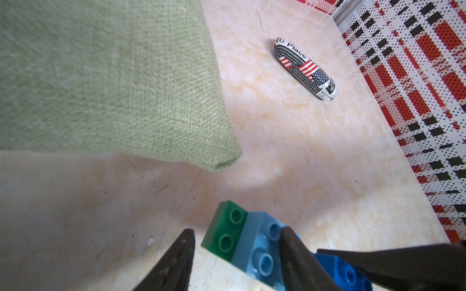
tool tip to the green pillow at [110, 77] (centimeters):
9.6
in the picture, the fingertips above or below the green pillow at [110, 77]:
below
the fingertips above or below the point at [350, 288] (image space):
above
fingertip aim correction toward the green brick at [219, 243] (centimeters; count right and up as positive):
[-1.0, -0.8]
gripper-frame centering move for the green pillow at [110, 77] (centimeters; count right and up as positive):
[-5.0, +8.1]
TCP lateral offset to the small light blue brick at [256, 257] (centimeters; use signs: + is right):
+1.1
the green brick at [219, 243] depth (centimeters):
10.0
